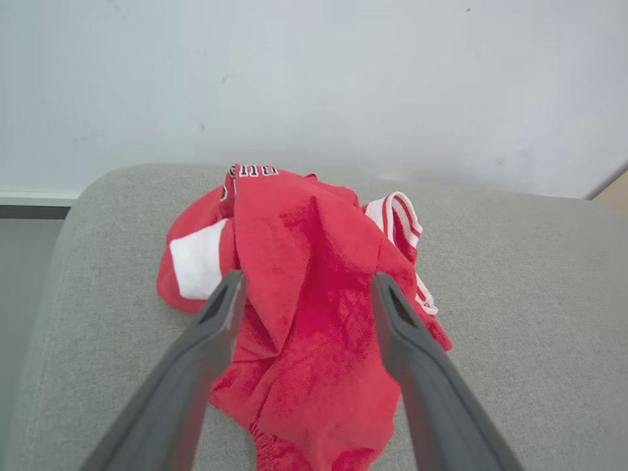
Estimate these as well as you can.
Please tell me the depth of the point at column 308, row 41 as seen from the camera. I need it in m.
That's 0.490 metres.
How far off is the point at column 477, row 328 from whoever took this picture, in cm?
The camera is 28.0 centimetres from the point at column 477, row 328.
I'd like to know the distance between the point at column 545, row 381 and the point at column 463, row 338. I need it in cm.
Straight line: 8.2 centimetres.
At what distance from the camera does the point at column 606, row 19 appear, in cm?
51.5 centimetres or so.
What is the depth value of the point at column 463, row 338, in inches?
10.6 inches from the camera.
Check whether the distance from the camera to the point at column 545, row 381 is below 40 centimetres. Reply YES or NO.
YES.
